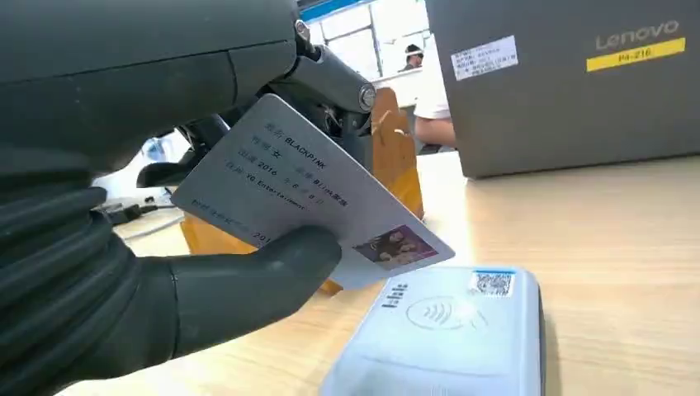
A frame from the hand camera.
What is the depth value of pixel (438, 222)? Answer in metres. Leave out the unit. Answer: 0.374
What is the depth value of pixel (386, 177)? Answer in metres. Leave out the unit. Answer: 0.334
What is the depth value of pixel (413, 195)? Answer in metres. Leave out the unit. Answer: 0.382
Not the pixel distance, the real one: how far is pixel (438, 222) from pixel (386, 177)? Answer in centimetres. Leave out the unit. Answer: 8.2
